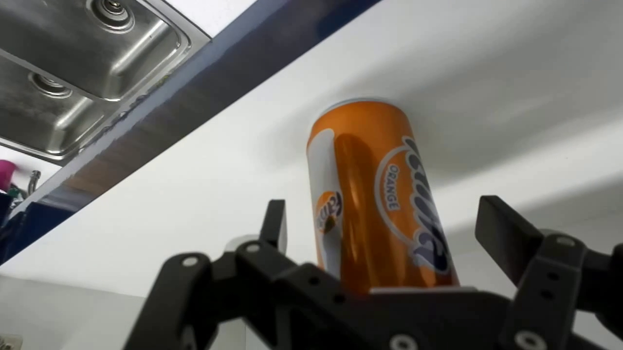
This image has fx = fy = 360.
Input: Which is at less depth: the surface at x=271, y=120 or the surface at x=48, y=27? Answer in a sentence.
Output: The surface at x=271, y=120 is closest.
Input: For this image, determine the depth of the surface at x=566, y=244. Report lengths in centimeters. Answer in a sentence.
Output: I'd say 11.5 cm.
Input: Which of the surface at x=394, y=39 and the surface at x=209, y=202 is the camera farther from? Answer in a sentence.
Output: The surface at x=209, y=202 lies farther out.
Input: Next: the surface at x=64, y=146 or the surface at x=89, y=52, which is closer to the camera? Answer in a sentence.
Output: The nearer one is the surface at x=89, y=52.
